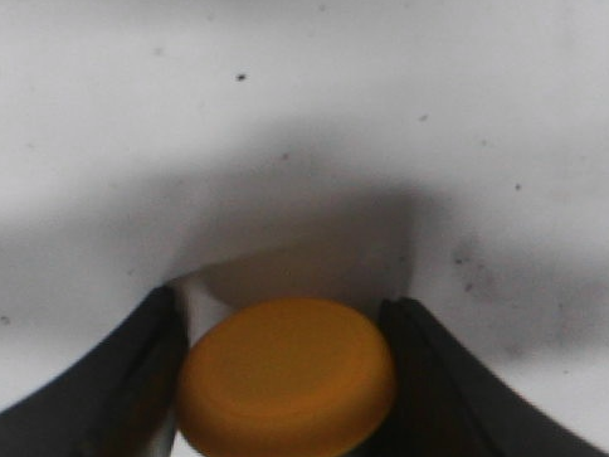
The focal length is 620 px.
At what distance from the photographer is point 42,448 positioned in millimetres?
67

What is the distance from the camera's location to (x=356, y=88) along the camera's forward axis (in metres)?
0.10

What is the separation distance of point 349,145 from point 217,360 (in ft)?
0.14

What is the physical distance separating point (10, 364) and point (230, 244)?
48mm

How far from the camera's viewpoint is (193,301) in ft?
0.38

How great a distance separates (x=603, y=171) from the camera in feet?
0.36

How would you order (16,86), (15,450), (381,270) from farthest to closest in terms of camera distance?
(381,270), (16,86), (15,450)

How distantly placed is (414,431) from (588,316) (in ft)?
0.16

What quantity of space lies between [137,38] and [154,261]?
39 millimetres

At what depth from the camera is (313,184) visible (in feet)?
0.35

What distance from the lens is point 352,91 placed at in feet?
0.33

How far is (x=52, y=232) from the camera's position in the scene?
0.348ft

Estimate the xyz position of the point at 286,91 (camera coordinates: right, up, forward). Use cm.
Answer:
(-0.3, 2.2, 9.9)

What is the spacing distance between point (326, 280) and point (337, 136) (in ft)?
0.09

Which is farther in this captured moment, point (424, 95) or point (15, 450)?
point (424, 95)

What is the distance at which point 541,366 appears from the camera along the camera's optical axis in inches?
5.04

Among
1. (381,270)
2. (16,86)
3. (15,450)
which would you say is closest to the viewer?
(15,450)

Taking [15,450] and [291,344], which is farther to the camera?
[291,344]

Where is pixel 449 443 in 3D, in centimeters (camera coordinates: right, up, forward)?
(1.9, -2.8, 8.3)

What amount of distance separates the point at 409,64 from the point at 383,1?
11 mm

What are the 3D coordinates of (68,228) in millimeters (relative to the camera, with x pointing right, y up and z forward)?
(-41, 0, 106)

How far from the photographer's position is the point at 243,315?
0.11m
